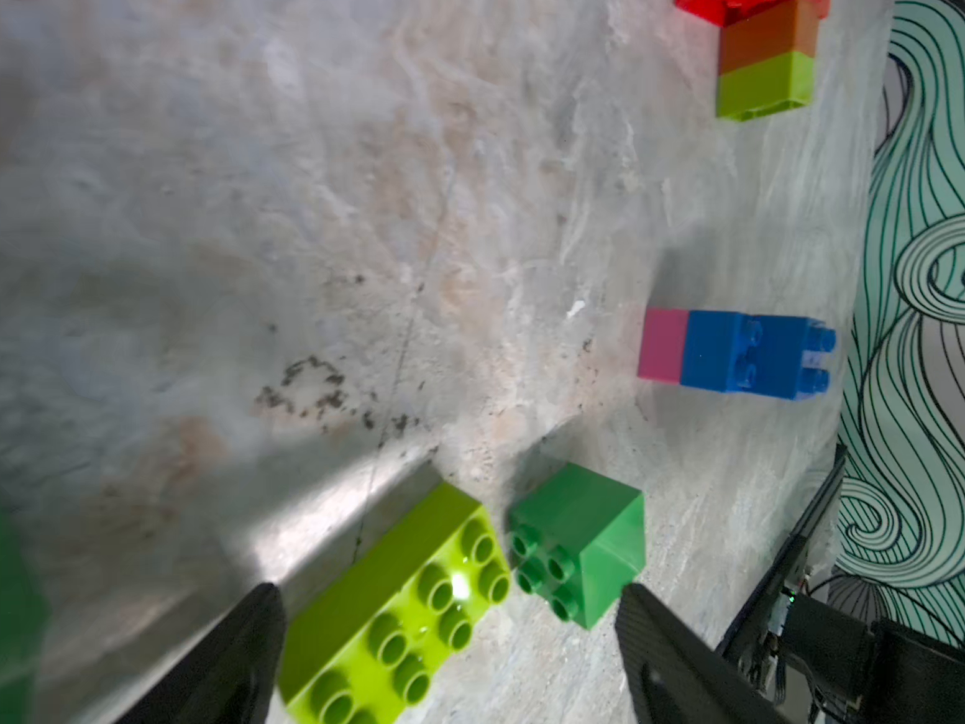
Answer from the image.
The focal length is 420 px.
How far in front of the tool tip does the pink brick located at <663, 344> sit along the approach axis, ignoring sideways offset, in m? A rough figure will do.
0.11 metres.

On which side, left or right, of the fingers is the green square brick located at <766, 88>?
Right.

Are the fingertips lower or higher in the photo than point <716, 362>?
Lower.

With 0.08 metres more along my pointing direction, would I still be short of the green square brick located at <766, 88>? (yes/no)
Yes.

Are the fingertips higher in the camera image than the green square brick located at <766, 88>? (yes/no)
No.

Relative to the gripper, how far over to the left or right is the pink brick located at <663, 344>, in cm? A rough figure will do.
Right by 10 centimetres.

